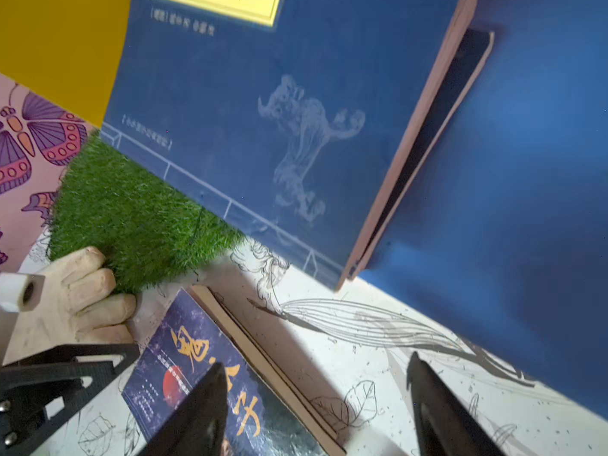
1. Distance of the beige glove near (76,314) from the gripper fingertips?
~42.6 cm.
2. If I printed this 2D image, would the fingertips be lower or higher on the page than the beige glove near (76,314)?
Lower.
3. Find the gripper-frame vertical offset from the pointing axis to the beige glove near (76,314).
19.2 cm down.
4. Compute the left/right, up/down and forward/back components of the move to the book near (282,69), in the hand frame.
1.3 cm left / 8.3 cm up / 8.5 cm forward.
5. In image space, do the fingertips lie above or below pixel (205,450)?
Above.
